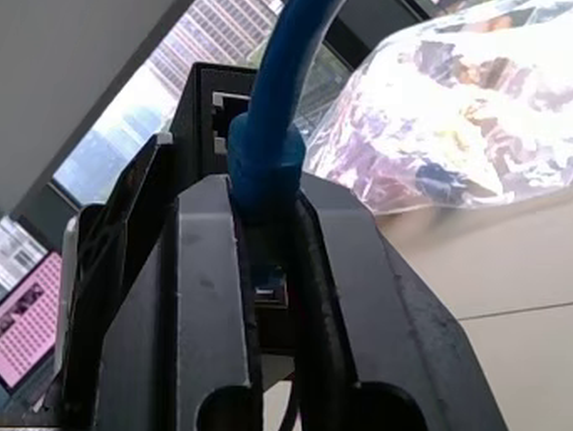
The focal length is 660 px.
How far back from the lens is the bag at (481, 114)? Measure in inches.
20.8
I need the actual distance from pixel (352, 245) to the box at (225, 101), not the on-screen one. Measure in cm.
6.9
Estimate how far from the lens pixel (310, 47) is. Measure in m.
0.071
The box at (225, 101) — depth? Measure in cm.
13.5
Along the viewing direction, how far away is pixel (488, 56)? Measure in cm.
55.9
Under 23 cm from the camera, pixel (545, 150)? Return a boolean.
false
